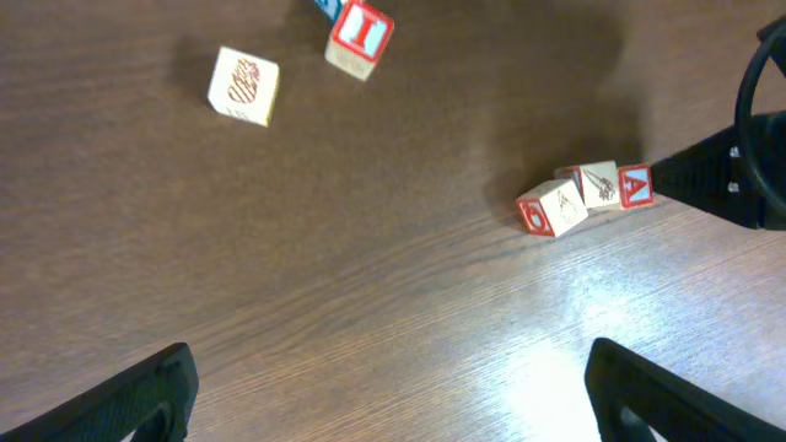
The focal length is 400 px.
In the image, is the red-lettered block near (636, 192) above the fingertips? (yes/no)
Yes.
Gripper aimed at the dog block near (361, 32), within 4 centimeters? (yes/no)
No.
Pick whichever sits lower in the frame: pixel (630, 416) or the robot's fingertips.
Pixel (630, 416).
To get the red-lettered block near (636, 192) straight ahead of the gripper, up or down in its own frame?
down
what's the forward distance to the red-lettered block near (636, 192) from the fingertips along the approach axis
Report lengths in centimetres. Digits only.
19.7
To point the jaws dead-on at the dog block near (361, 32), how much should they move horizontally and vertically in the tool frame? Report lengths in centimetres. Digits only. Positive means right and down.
-1.8, -6.9
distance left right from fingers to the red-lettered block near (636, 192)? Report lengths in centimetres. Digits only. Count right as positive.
17.7
